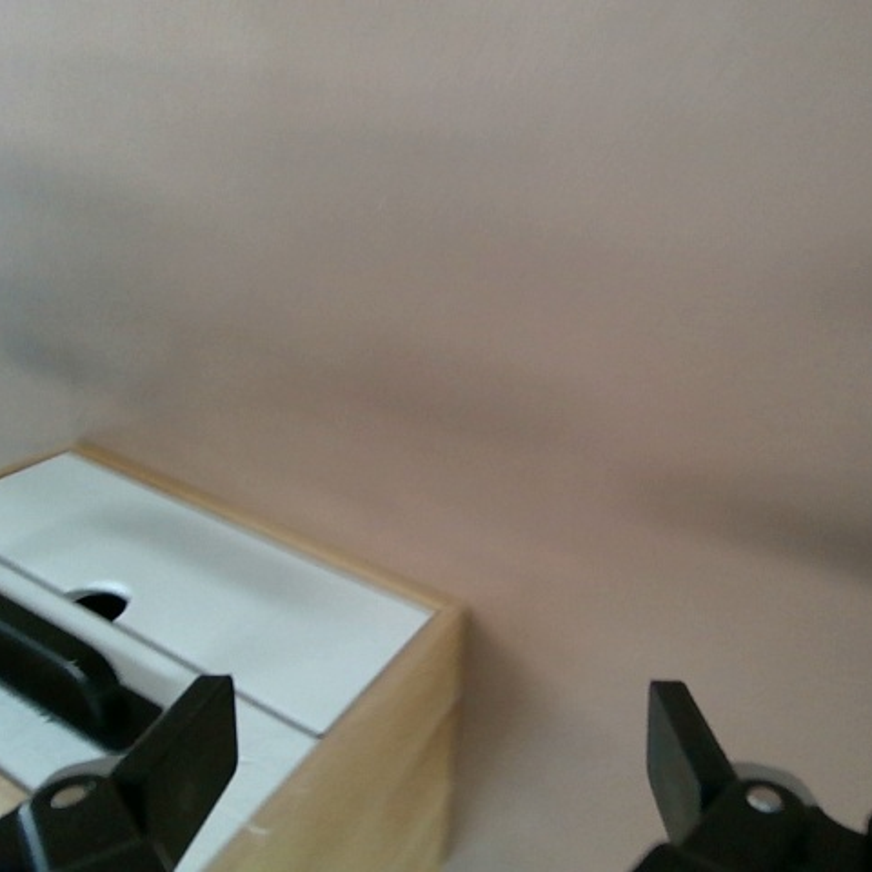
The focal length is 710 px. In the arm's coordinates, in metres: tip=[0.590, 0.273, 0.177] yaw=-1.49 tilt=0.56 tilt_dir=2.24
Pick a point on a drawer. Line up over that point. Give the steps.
Drawer: at (222, 598)
Where the gripper would land: (651, 429)
Offset right in the image: about -0.215 m
Offset up in the image: about -0.116 m
Image right, in the arm's axes = (cos(yaw), sin(yaw)) = (cos(-1.49), sin(-1.49)) = (0.081, -0.997)
Image up, in the arm's axes = (-sin(yaw), cos(yaw)) = (0.997, 0.081)
Move = offset right * image right + offset up * image up = -0.215 * (0.081, -0.997) + (-0.116) * (0.997, 0.081) = (-0.133, 0.205) m
Target = tip + move = (0.590, 0.273) + (-0.133, 0.205) = (0.457, 0.478) m
Distance to move = sqrt((-0.133)^2 + 0.205^2) = 0.244 m
Lined up before the move (within 0.02 m)? 0.244 >= 0.02, so no
